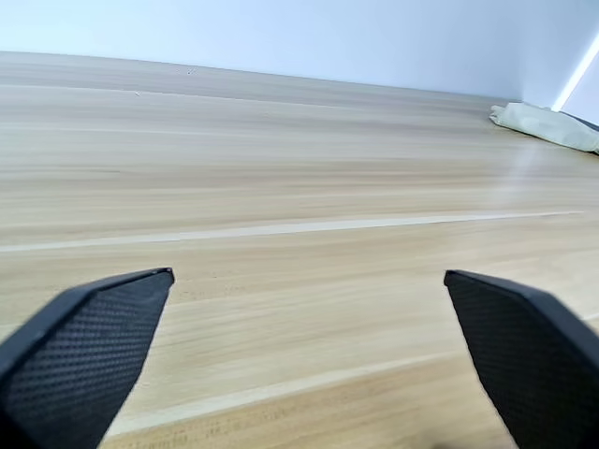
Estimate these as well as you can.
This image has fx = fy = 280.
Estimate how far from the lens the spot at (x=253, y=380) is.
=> I'd estimate 14.1 centimeters.
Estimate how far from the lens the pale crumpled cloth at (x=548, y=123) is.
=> I'd estimate 53.2 centimeters.
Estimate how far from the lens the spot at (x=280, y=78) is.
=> I'd estimate 59.4 centimeters.
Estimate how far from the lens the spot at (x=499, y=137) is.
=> I'd estimate 51.7 centimeters.
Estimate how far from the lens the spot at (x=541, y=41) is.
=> I'd estimate 62.6 centimeters.
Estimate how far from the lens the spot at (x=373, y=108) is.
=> I'd estimate 54.6 centimeters.
